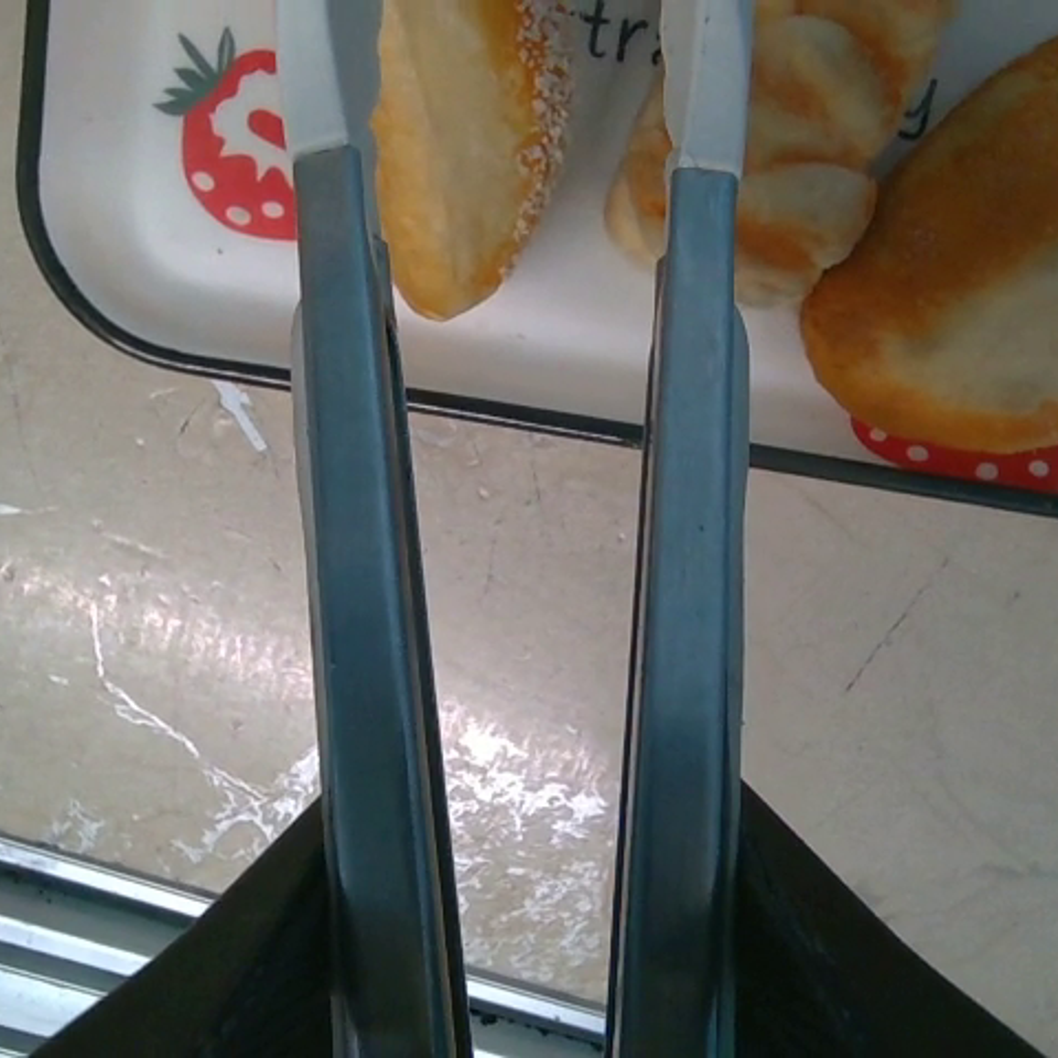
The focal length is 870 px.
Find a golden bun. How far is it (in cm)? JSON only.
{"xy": [1030, 265], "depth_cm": 19.0}
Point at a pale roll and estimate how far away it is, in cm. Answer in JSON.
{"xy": [810, 177], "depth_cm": 19.4}
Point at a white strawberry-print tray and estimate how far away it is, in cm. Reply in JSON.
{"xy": [104, 243], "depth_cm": 22.4}
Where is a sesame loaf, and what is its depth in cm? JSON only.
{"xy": [468, 133], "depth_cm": 18.0}
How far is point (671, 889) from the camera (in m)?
0.077
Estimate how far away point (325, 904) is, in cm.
8.2
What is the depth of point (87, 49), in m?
0.213
